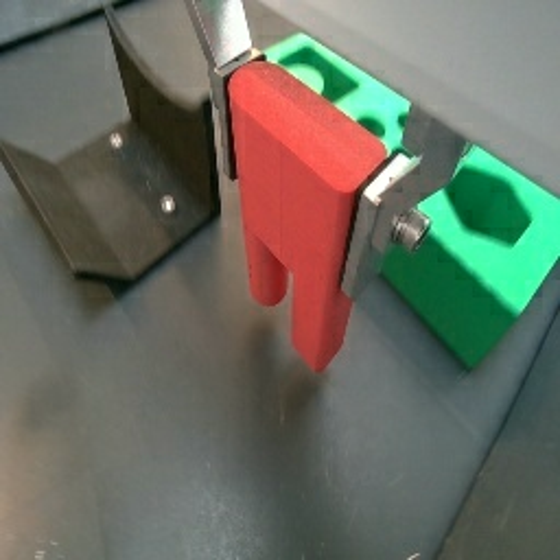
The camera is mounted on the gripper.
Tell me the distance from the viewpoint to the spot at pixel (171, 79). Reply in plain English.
From the lens, the spot at pixel (171, 79) is about 0.35 m away.
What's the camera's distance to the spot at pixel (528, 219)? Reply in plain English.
By my estimate, the spot at pixel (528, 219) is 0.21 m from the camera.
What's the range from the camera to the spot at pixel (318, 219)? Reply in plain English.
The estimated depth of the spot at pixel (318, 219) from the camera is 0.12 m.
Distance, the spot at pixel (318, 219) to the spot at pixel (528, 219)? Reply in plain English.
The distance separating the spot at pixel (318, 219) and the spot at pixel (528, 219) is roughly 0.17 m.
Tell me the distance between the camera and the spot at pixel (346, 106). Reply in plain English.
From where the picture was taken, the spot at pixel (346, 106) is about 0.25 m away.
